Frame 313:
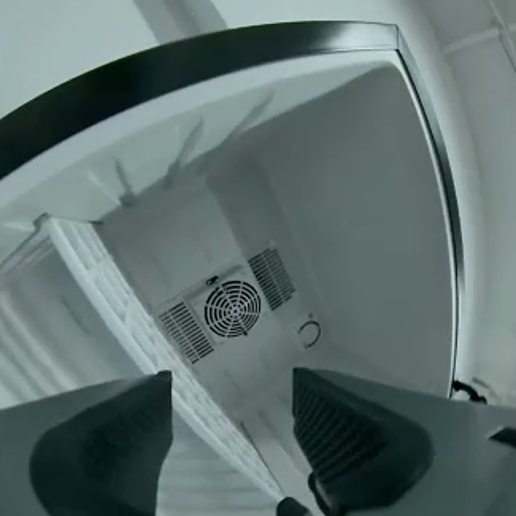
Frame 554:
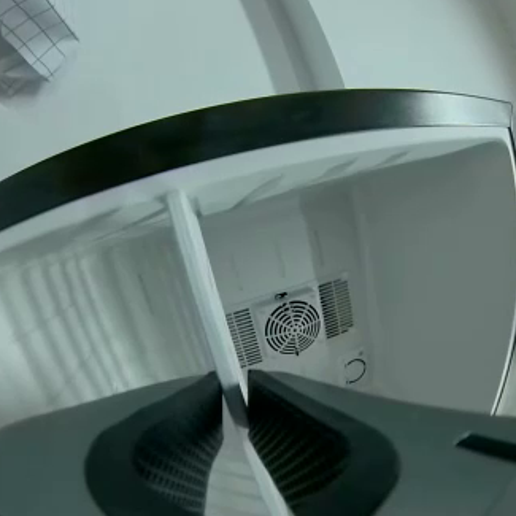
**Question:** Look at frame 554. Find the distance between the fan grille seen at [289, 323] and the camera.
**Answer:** About 32.8cm

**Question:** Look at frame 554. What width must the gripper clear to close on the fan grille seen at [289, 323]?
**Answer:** About 8.4cm

